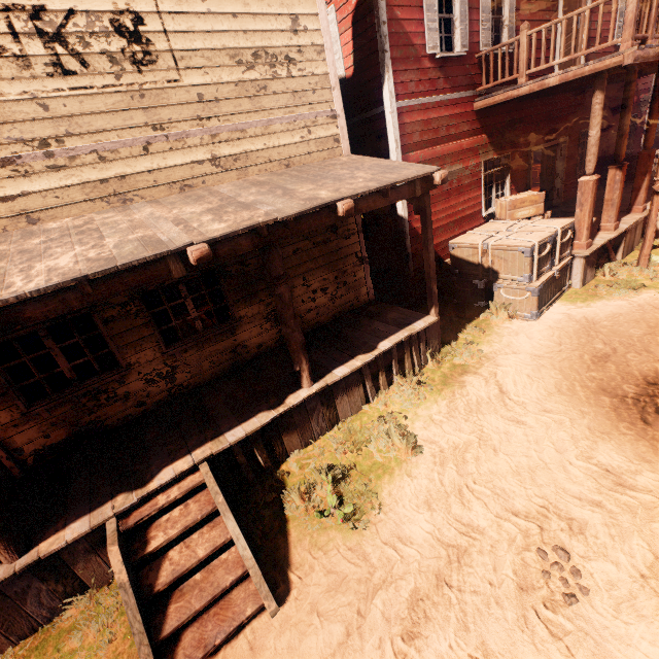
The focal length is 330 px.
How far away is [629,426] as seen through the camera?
15.4 feet

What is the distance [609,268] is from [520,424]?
23.1 feet

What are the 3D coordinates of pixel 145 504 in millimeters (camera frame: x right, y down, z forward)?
(-2342, 2224, 4199)

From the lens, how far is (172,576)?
3684 millimetres

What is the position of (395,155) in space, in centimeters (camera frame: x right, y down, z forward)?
(154, -401, 762)

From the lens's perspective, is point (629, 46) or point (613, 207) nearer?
point (629, 46)

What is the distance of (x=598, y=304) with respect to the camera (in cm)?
767

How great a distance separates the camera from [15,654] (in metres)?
3.76

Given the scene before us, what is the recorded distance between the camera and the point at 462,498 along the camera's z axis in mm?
4277

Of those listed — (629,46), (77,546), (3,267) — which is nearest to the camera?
(3,267)

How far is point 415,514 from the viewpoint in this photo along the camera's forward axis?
4.21m

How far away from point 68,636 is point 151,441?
2245mm

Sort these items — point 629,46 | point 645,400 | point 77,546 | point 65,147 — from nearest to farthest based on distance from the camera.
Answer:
point 77,546 → point 65,147 → point 645,400 → point 629,46

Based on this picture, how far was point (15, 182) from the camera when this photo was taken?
13.8 ft

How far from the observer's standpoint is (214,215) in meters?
4.13

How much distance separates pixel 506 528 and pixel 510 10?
1174cm

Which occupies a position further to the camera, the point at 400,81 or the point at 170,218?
the point at 400,81

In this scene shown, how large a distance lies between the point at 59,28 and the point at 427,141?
7064 mm

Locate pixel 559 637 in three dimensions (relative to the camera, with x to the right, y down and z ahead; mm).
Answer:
(2065, 2768, 2957)

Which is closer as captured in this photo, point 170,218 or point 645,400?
point 170,218

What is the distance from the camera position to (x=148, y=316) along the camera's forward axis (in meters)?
5.42

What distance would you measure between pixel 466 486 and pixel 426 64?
8675mm

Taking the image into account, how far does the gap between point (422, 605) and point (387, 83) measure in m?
8.83
